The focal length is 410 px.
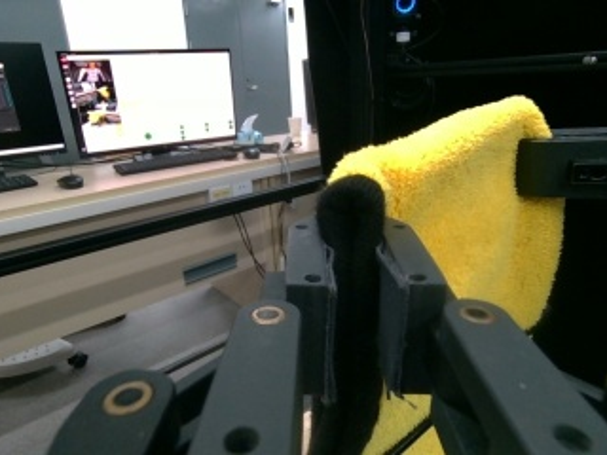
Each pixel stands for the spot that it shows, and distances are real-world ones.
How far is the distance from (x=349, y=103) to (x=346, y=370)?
1.362 m

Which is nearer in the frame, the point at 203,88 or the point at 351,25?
the point at 351,25

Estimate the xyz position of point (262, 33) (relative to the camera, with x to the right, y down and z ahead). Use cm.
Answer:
(-52.3, -249.7, 527.2)

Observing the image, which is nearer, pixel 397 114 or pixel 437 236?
pixel 437 236

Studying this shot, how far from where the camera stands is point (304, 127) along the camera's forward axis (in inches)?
83.43

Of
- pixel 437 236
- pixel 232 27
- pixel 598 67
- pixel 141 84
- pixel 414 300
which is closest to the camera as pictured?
pixel 414 300

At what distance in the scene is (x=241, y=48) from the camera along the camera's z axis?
16.773 ft

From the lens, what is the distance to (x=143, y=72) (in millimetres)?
1505

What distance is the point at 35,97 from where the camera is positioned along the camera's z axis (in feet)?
4.503

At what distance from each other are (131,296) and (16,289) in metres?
0.325

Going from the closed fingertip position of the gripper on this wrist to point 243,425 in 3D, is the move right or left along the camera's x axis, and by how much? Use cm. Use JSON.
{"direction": "left", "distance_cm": 1.7}

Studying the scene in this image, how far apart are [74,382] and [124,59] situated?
119.1 cm

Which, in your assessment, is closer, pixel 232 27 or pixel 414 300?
pixel 414 300

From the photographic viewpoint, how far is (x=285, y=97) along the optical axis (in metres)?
5.718

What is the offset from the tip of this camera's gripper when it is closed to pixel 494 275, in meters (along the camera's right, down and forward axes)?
(0.074, 0.014, 0.067)

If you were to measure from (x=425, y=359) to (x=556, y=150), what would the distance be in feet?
0.416

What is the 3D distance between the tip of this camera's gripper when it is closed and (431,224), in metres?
0.055

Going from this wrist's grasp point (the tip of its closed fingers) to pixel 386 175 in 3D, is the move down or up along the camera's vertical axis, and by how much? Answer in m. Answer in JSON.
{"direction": "up", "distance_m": 0.023}

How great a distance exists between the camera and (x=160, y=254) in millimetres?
1384

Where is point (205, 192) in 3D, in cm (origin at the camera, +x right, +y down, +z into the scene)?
(-32.8, -11.8, 138.6)

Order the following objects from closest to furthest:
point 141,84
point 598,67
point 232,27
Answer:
point 598,67, point 141,84, point 232,27

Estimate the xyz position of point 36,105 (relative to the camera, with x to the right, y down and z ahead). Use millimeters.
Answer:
(-900, -414, 1383)

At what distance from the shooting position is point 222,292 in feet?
6.882

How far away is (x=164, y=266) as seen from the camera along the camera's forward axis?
1.401 m

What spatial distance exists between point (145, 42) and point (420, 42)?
12.730ft

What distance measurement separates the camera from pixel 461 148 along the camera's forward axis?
154mm

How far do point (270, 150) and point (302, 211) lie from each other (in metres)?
0.279
